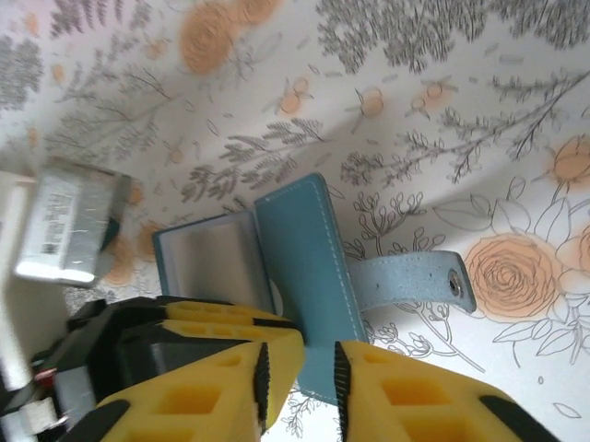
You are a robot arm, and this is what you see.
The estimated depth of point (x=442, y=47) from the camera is 16.9 centimeters.
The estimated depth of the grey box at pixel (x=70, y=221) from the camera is 12.0 centimeters.
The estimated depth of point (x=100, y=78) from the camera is 27.2 centimeters.
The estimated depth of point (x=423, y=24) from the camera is 17.2 centimeters.
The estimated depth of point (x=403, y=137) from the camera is 17.9 centimeters.
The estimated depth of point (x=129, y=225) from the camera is 26.5 centimeters.
